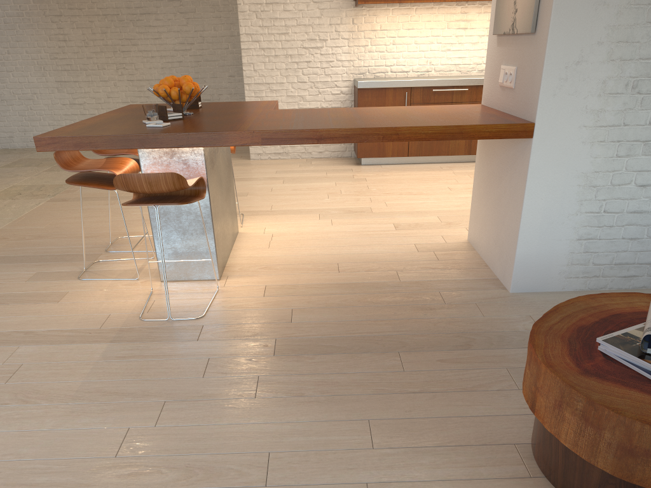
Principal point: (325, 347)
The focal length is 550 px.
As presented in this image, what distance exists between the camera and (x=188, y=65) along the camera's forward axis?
7955mm

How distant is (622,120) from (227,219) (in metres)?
2.42

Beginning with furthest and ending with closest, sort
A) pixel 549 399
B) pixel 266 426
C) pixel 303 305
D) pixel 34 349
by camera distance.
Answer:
pixel 303 305 → pixel 34 349 → pixel 266 426 → pixel 549 399

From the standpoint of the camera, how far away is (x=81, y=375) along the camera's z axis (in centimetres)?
250

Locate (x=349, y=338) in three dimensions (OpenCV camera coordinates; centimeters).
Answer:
(12, -4, 275)

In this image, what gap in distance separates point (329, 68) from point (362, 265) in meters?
4.09

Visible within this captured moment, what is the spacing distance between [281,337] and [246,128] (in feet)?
3.60

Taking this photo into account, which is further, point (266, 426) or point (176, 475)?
point (266, 426)

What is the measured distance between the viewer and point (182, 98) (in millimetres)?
3371

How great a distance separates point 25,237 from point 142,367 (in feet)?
8.38

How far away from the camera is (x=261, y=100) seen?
6776mm

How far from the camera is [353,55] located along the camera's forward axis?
6.56 metres

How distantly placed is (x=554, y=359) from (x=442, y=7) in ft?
20.2

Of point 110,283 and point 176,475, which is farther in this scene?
point 110,283

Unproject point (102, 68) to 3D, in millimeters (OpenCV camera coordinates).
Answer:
(-3196, -3994, 7949)

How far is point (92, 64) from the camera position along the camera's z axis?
7.92 meters

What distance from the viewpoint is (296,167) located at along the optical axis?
663 cm

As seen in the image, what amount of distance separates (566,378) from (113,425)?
164 cm

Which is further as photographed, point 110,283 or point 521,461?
point 110,283

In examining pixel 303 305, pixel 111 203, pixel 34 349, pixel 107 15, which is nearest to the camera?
pixel 34 349

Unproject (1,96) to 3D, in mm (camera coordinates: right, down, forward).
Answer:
(-4730, -3658, 8093)

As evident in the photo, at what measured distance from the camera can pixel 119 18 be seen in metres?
7.66

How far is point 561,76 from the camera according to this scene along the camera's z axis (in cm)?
267
